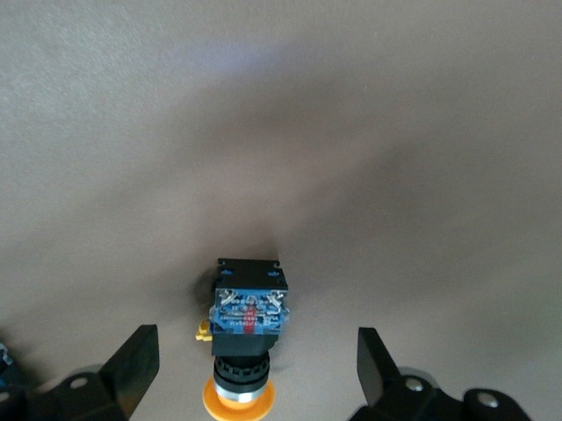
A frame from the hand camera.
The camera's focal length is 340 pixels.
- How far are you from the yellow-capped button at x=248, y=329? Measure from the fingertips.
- Approx. 0.016 meters.
